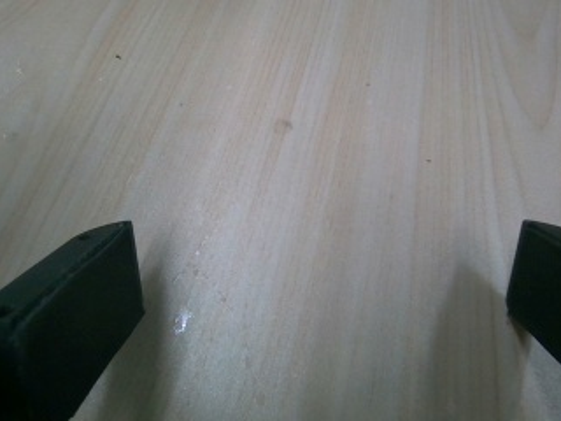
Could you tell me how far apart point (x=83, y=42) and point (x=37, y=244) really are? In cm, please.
Approximately 8.0 centimeters.
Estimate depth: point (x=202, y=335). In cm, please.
Approximately 9.3 centimeters.
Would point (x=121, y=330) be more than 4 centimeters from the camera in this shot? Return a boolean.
True
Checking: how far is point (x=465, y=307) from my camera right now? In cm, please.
Approximately 9.5 centimeters.
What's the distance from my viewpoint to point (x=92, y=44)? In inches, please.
Approximately 5.5 inches.
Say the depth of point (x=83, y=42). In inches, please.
Approximately 5.5 inches.
